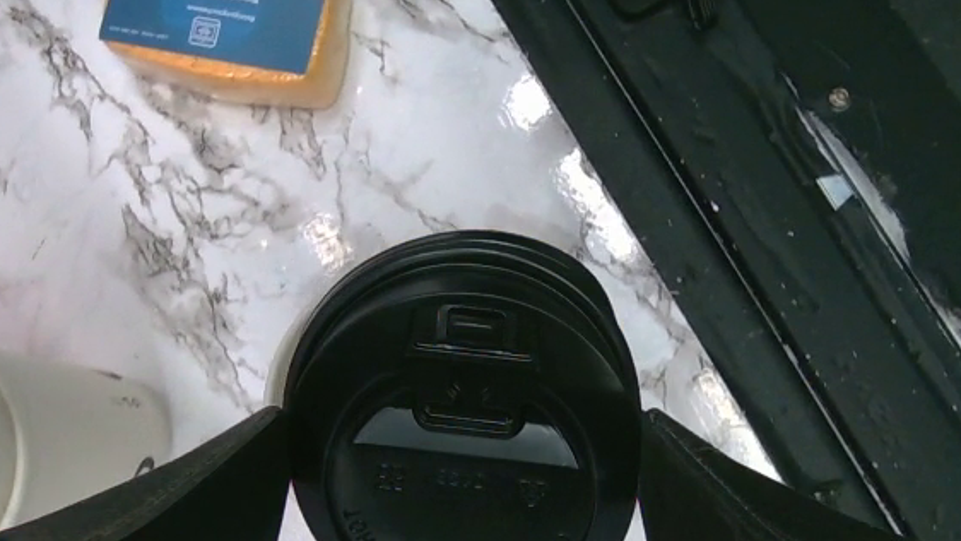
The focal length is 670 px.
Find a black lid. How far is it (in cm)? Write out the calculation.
Position in the image: (462, 391)
Edges: (291, 430), (638, 430)
Apparent size = 638 - 291 = 347 px
Physical size ≈ 7.5 cm
Distance = focal length * physical size / apparent size = 670 * 7.5 / 347 = 14.5 cm
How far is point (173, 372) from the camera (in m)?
0.322
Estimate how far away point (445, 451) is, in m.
0.145
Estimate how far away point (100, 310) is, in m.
0.327
